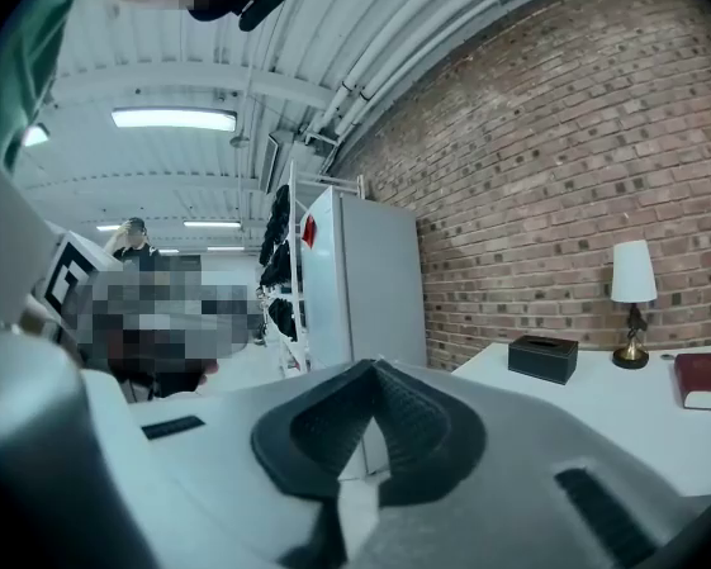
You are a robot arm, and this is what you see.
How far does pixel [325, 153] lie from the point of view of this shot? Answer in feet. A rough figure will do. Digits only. 6
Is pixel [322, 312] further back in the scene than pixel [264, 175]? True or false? False
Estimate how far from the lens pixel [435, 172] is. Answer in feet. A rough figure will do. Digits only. 3
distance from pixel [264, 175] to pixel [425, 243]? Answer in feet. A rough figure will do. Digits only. 8
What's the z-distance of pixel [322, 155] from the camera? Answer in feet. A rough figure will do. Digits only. 6
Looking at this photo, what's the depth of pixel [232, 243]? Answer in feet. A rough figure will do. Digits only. 15
